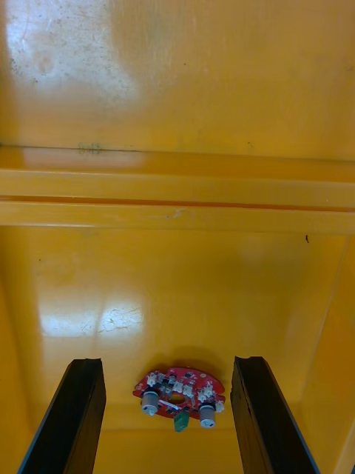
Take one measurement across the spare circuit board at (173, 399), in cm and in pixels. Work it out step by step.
Physical span ≈ 8.7 cm
Edges: (141, 399), (224, 399)
Apparent span = 224 - 141 = 83 px
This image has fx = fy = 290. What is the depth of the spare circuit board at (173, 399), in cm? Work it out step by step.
Distance from the camera = focal length · physical span / apparent span = 290 · 8.7 / 83 = 30.4 cm
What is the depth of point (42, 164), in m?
0.17
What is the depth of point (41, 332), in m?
0.28
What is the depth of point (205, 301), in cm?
27.0
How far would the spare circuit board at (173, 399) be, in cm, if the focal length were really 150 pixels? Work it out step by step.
Distance from the camera = focal length · physical span / apparent span = 150 · 8.7 / 83 = 15.7 cm
